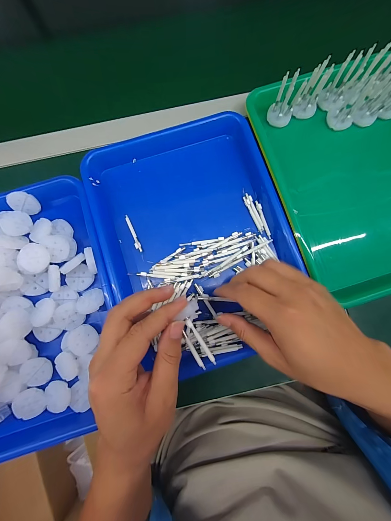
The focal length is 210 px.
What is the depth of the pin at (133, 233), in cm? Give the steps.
Edges: (125, 214), (141, 252)
Physical size ≈ 6.0 cm
Size in the image = √((141 − 125)² + (252 − 214)²) = 41 px
Depth = focal length × physical size / size in the image = 210 × 6.0 / 41 = 30.7 cm
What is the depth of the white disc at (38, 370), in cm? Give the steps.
Edges: (19, 372), (52, 372)
Physical size ≈ 4.4 cm
Size in the image = 52 − 19 = 33 px
Depth = focal length × physical size / size in the image = 210 × 4.4 / 33 = 28.0 cm
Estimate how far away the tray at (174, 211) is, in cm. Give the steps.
Edges: (98, 239), (275, 189)
Physical size ≈ 26.2 cm
Size in the image = √((275 − 98)² + (239 − 189)²) = 184 px
Depth = focal length × physical size / size in the image = 210 × 26.2 / 184 = 29.9 cm
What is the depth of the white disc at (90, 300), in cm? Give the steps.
Edges: (76, 308), (103, 295)
Physical size ≈ 4.1 cm
Size in the image = √((103 − 76)² + (308 − 295)²) = 30 px
Depth = focal length × physical size / size in the image = 210 × 4.1 / 30 = 28.7 cm
